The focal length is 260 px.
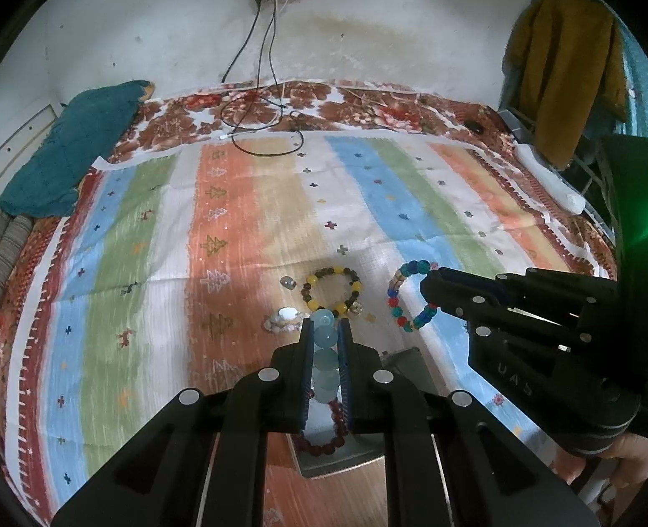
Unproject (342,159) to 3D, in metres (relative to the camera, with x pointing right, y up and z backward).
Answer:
(0.042, 0.239, -0.557)

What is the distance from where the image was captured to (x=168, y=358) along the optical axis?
0.807ft

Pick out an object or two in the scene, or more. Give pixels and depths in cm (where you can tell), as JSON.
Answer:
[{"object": "yellow-and-dark bracelet", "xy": [330, 290]}, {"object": "metal tray", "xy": [354, 461]}, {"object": "pale blue bead bracelet", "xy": [324, 352]}, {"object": "small silver ring", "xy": [287, 281]}, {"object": "pearly trinket", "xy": [285, 317], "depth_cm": 30.7}, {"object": "dark red bracelet", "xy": [320, 450]}]

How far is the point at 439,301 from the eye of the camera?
140 millimetres

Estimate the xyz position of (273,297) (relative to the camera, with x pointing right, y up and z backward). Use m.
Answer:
(-0.065, -0.044, -0.323)

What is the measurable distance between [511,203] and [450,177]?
0.212 m

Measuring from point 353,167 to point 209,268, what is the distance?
14.83 inches

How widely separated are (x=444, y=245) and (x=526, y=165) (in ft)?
2.654

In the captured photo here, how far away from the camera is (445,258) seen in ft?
1.309

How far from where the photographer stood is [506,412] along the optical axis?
0.776ft

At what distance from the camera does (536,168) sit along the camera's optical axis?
2.361 ft

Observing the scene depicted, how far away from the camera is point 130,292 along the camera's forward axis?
29.0 centimetres

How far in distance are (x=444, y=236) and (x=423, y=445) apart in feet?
1.452

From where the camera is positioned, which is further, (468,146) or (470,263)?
(468,146)

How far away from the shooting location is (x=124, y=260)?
320mm

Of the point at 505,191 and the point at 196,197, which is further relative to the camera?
the point at 505,191

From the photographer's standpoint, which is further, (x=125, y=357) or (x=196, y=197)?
(x=196, y=197)

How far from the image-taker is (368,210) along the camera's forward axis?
17.64 inches
